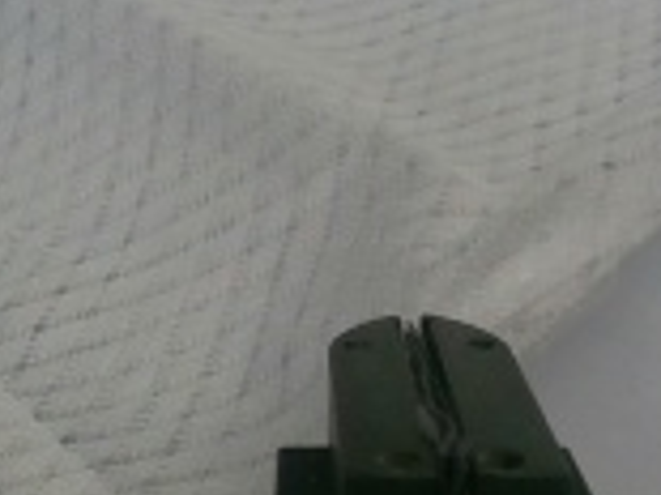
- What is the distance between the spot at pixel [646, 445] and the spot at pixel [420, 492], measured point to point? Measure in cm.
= 8.9
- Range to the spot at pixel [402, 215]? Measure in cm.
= 17.5
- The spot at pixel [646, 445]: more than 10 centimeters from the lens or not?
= Yes
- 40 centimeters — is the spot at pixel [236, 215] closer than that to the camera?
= Yes
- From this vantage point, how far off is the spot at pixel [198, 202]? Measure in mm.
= 182
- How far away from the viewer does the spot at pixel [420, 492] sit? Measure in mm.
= 77
